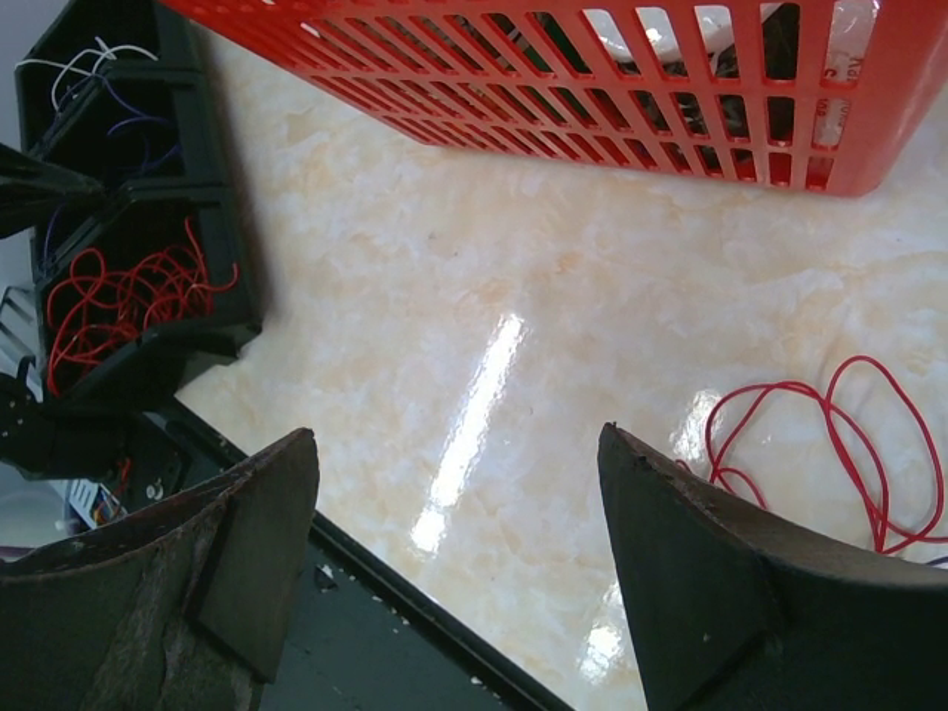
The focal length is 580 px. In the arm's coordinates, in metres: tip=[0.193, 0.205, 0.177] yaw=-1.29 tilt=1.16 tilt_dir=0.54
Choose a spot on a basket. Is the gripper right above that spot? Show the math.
Basket: at (514, 77)
Going straight down, the gripper lands at: (629, 462)
Gap right in the image ≈ -0.002 m
Gap up in the image ≈ 0.137 m
Image right, in the arm's axes = (cos(yaw), sin(yaw)) = (cos(-1.29), sin(-1.29)) = (0.277, -0.961)
Image up, in the arm's axes = (-sin(yaw), cos(yaw)) = (0.961, 0.277)
Move = gap right × image right + gap up × image up = -0.002 × (0.277, -0.961) + 0.137 × (0.961, 0.277) = (0.131, 0.040) m
New position = tip + move = (0.193, 0.205) + (0.131, 0.040) = (0.324, 0.245) m
Distance to move = √(0.131² + 0.040²) = 0.137 m
Lined up (within 0.02 m)? 0.137 ≥ 0.02, so no
